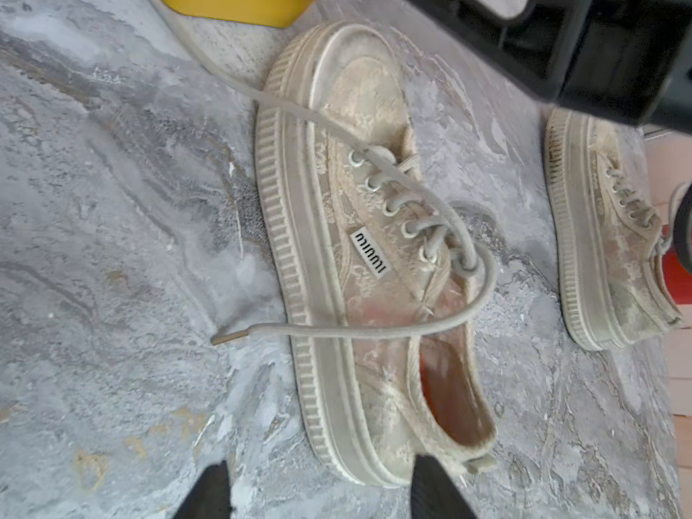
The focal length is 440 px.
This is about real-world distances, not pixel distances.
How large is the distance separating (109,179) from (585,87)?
189 millimetres

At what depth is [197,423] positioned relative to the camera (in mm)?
211

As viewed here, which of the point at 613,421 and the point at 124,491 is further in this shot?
the point at 613,421

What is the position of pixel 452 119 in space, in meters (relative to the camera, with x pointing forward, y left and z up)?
(0.379, -0.090, 0.113)

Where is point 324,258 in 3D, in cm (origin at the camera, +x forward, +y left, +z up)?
(22.4, 1.1, 0.1)

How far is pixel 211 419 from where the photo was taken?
0.22 m

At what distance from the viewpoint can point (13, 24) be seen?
0.580ft

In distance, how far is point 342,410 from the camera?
0.746ft

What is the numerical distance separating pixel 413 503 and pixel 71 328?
6.05 inches

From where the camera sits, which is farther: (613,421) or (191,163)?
(613,421)

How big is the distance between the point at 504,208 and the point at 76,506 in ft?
1.22

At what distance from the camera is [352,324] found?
22.0cm

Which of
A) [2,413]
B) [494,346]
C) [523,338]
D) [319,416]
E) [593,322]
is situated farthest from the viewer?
[593,322]

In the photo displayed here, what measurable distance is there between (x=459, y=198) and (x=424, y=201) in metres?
0.16

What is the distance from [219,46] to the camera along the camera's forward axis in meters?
0.24

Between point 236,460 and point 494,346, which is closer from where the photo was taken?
point 236,460

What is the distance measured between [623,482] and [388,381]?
1.388 feet

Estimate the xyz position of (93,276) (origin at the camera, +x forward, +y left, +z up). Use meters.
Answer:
(0.188, 0.111, -0.007)

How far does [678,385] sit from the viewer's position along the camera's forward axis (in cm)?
69.2

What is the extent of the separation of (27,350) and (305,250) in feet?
0.41

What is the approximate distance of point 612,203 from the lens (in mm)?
440

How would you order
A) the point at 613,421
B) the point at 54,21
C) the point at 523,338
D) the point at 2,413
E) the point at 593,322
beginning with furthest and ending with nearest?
the point at 613,421
the point at 593,322
the point at 523,338
the point at 54,21
the point at 2,413

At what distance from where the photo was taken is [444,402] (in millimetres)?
233
